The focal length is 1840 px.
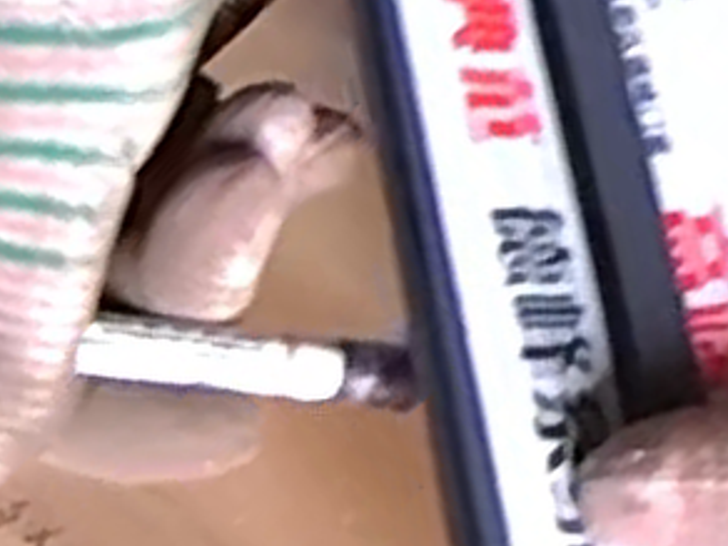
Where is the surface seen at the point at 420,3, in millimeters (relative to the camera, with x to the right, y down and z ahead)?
(9, -44, 308)

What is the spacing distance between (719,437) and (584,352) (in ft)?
0.106

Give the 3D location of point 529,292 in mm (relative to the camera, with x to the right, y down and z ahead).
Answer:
(26, 3, 295)

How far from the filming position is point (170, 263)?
0.298 metres

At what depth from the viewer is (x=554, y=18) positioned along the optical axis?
0.313 metres

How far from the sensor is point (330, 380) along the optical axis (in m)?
0.310

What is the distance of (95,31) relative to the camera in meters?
0.260

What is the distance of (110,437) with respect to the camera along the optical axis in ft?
0.990

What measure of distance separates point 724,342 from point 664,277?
0.54 inches

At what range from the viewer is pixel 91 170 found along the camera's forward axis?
26.7 cm

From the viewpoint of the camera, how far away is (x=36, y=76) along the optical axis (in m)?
0.258

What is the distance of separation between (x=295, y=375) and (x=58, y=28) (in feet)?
0.259

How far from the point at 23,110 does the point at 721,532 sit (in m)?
0.116

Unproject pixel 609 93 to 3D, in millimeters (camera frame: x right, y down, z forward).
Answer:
(40, -29, 307)

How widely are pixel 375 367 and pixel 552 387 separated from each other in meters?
0.034

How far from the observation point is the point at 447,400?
0.946ft

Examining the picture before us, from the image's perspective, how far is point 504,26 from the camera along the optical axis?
312 mm

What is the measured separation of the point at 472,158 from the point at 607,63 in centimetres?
2.9
